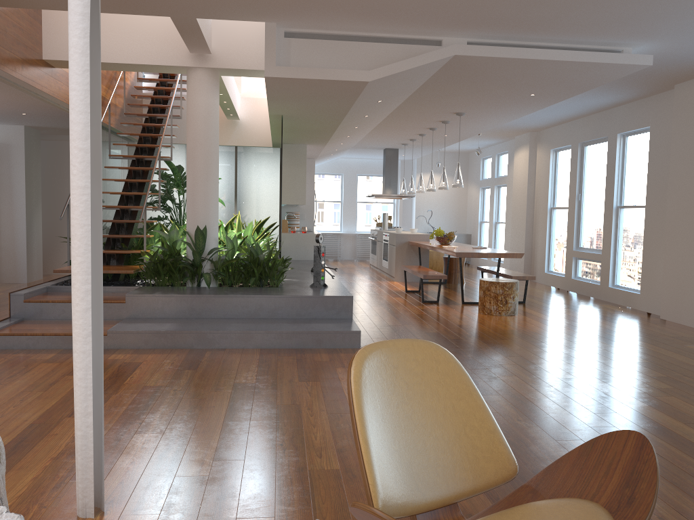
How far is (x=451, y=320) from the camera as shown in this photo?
261 inches

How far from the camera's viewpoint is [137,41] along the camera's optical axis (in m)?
5.90

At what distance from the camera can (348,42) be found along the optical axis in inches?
203

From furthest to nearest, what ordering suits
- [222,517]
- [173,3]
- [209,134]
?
[209,134] → [173,3] → [222,517]

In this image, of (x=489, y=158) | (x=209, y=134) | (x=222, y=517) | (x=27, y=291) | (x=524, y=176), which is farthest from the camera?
(x=489, y=158)

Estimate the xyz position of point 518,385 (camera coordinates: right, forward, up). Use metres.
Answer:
(1.17, 4.11, -0.86)

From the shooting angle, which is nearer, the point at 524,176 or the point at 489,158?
the point at 524,176

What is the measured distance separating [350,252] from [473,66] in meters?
9.87

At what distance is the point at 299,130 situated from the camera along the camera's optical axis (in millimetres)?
8154

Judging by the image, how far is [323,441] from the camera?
9.91 ft

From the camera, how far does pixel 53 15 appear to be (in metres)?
5.80

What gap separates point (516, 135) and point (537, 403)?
8.51m

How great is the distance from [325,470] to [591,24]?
4088 millimetres

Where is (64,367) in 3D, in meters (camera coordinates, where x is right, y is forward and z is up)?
(-2.03, 4.30, -0.77)

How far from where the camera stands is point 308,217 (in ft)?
40.8

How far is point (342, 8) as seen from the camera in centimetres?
457

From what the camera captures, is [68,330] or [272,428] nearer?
[272,428]

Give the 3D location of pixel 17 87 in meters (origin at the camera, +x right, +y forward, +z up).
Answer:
(-3.13, 5.72, 1.65)

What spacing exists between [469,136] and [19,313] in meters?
7.51

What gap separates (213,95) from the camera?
6084 mm

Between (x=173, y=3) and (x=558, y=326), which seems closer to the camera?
(x=173, y=3)

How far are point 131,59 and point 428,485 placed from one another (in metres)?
5.45

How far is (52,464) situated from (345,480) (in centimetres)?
131
